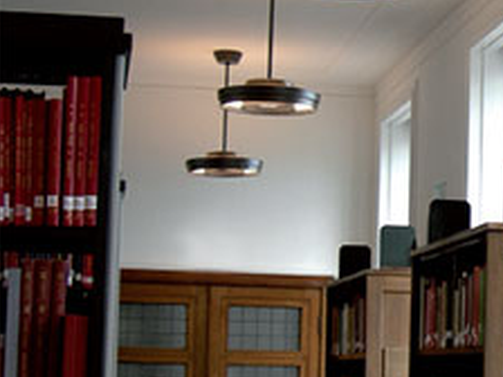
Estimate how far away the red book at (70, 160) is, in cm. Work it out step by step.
Opposite edges: (72, 77), (68, 225)
Actual size ≈ 37.4 cm
Apparent size = √((72 − 68)² + (225 − 77)²) = 148 px
Focal length ≈ 1610 px
Depth = focal length × actual size ÷ apparent size = 1610 × 37.4 ÷ 148 = 406.9 cm
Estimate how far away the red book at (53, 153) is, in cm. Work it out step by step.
Opposite edges: (56, 97), (52, 225)
Actual size ≈ 32.2 cm
Apparent size = √((56 − 52)² + (225 − 97)²) = 128 px
Depth = focal length × actual size ÷ apparent size = 1610 × 32.2 ÷ 128 = 405.0 cm
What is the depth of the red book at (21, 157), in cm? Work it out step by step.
Opposite edges: (22, 92), (22, 224)
Actual size ≈ 33.2 cm
Apparent size = 224 − 92 = 132 px
Depth = focal length × actual size ÷ apparent size = 1610 × 33.2 ÷ 132 = 404.9 cm
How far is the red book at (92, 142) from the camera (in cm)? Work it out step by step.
Opposite edges: (96, 76), (92, 225)
Actual size ≈ 37.8 cm
Apparent size = √((96 − 92)² + (225 − 76)²) = 149 px
Depth = focal length × actual size ÷ apparent size = 1610 × 37.8 ÷ 149 = 408.4 cm
